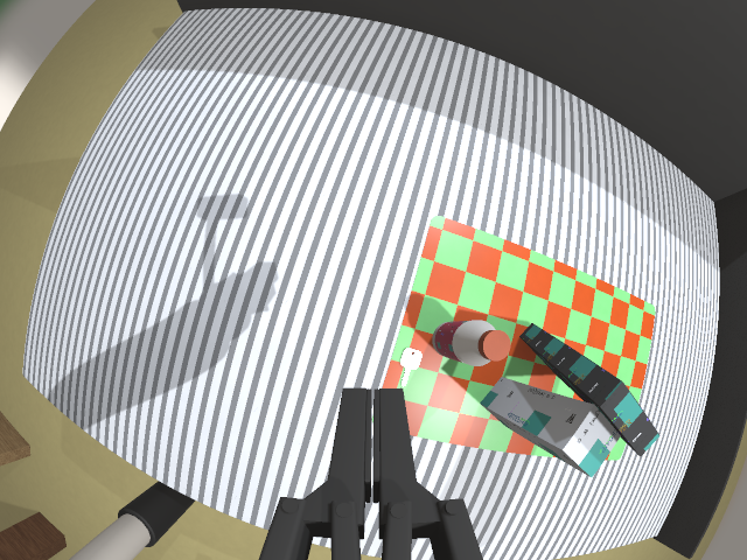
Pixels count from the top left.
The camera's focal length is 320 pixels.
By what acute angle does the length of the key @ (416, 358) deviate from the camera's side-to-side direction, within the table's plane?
Approx. 73 degrees.
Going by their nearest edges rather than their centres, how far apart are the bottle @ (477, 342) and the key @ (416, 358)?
Approx. 20 millimeters.
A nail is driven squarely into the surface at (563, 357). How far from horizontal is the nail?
Approx. 0 degrees.
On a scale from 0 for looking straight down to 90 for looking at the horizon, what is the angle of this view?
Approx. 9 degrees.
